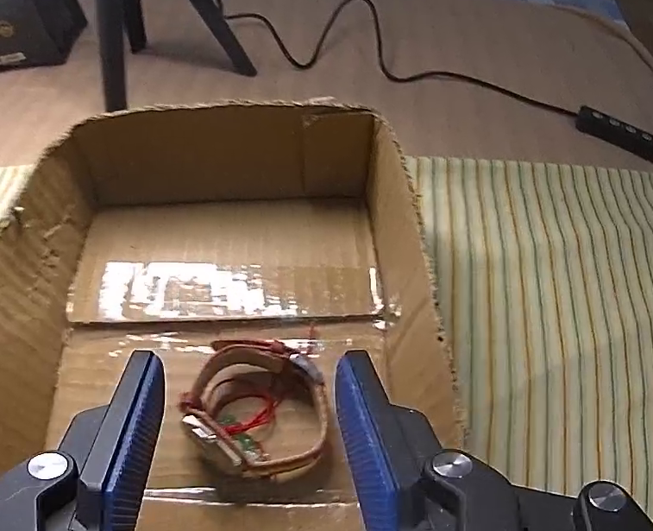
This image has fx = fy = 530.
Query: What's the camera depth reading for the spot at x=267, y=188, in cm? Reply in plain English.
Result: 28.1 cm.
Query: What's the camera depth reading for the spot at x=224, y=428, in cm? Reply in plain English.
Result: Its depth is about 20.7 cm.
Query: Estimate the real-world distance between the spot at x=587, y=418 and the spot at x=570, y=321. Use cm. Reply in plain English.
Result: roughly 5.0 cm
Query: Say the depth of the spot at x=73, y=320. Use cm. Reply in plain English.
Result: It's 23.7 cm away.
